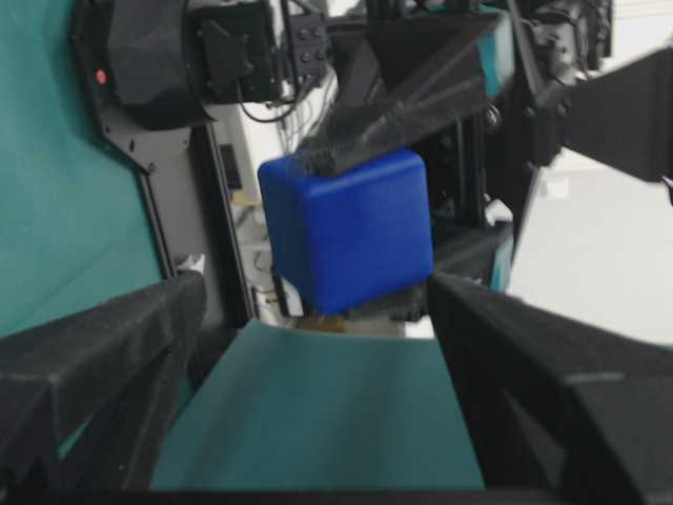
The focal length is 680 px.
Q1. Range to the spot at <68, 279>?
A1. 56.5 cm

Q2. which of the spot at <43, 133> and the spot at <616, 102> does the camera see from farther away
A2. The spot at <43, 133>

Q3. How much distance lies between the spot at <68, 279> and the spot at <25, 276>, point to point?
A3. 5.0 cm

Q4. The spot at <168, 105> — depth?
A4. 60.2 cm

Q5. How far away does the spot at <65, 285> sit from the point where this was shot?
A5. 56.1 cm

